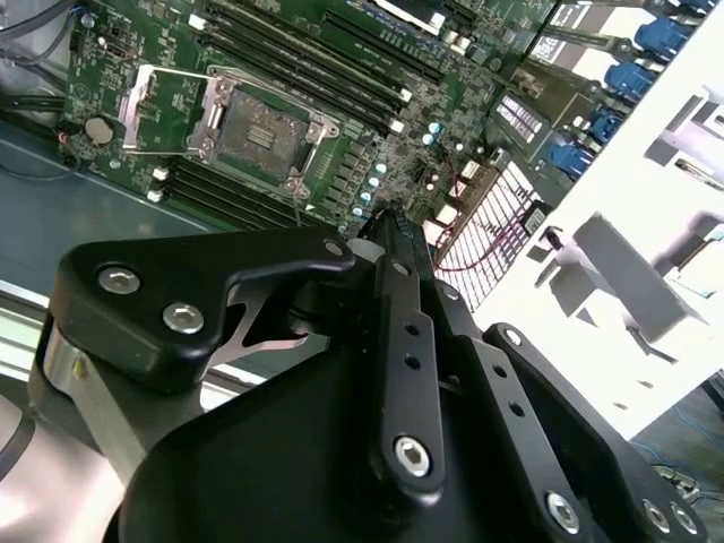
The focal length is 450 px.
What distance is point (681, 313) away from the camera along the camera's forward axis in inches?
10.41

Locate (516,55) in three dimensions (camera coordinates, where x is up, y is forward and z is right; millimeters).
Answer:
(144, 303, 106)

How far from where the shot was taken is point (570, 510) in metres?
0.066

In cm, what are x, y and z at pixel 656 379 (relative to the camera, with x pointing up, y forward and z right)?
(-12.2, 48.4, 32.3)

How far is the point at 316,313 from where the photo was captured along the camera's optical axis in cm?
11.3

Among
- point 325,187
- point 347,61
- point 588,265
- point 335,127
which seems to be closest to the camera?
point 347,61

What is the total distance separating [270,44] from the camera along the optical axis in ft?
0.996

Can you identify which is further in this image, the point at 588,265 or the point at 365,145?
the point at 588,265

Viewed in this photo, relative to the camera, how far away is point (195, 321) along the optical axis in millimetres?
75

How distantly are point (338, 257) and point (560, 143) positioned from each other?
16.7 centimetres

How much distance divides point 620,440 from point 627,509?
0.018m

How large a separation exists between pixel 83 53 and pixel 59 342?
0.324m

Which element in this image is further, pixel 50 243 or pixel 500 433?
pixel 50 243

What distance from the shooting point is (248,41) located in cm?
30.3

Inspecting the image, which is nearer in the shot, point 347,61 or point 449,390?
point 449,390

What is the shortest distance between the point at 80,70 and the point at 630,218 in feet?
1.471

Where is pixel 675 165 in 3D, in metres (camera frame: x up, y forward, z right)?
(0.076, 0.331, 0.236)

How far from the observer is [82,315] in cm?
7.1

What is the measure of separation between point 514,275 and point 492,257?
0.106ft

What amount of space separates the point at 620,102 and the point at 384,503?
218 millimetres

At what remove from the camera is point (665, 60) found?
7.55 inches

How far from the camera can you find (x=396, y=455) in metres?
0.064

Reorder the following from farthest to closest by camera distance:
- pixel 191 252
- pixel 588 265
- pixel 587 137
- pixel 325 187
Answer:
pixel 588 265 → pixel 325 187 → pixel 587 137 → pixel 191 252
